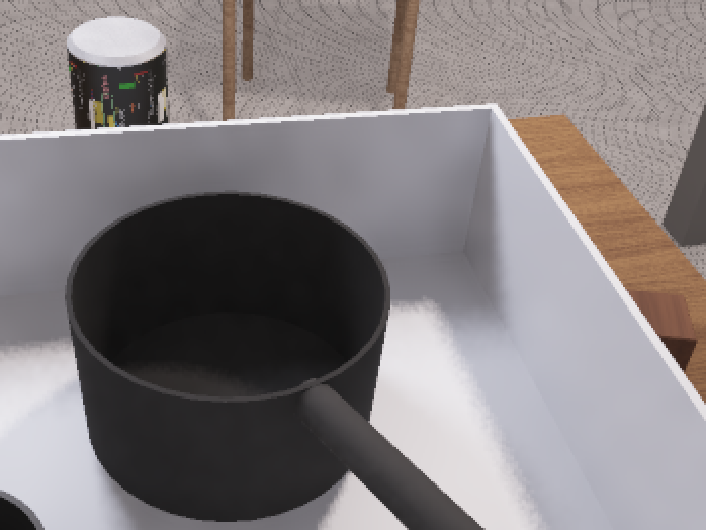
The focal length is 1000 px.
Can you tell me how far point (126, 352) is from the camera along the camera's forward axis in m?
0.609

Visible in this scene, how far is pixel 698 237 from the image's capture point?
7.236 ft

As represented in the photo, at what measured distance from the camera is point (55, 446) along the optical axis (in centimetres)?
55.4

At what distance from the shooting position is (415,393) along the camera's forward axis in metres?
0.609

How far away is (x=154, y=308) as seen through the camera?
2.030 feet
